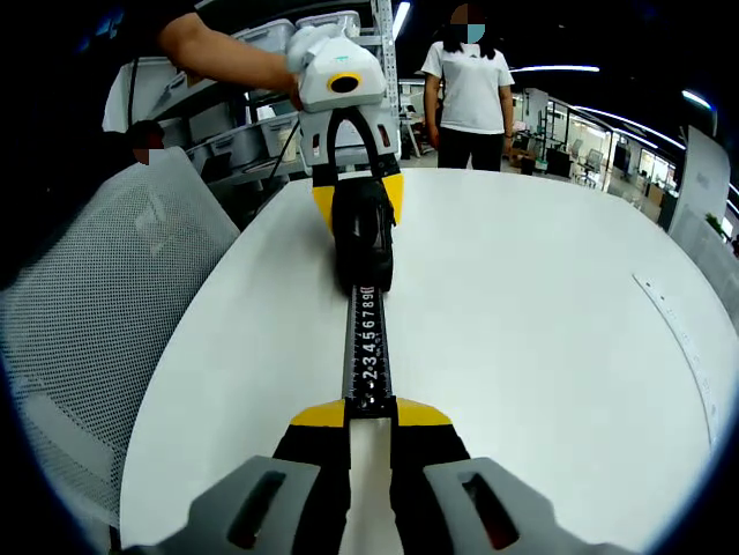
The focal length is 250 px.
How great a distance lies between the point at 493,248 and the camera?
0.26 metres

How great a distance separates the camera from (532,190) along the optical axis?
44.0 cm

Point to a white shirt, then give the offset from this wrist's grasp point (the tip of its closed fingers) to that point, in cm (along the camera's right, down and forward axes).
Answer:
(468, 94), offset (45.4, -99.3, 73.1)

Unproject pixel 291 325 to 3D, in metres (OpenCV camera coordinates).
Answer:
(-0.068, 0.033, 0.191)

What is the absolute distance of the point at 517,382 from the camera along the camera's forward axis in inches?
5.38

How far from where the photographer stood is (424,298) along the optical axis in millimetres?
205

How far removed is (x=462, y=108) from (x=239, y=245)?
3.927 feet

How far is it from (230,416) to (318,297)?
0.13 metres

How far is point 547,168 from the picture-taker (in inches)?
132.25

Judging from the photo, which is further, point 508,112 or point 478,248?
point 508,112

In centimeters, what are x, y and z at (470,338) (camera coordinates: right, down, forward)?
(7.2, 4.0, 17.0)

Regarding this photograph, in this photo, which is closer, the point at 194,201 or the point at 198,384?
the point at 198,384

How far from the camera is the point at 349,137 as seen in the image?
40.18 inches

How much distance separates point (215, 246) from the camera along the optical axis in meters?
0.30

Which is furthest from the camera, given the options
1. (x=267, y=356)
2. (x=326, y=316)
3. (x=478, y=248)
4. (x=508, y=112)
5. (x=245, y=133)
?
(x=245, y=133)

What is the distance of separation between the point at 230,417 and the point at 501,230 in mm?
356

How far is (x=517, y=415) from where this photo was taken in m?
0.12

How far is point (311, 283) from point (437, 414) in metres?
0.17
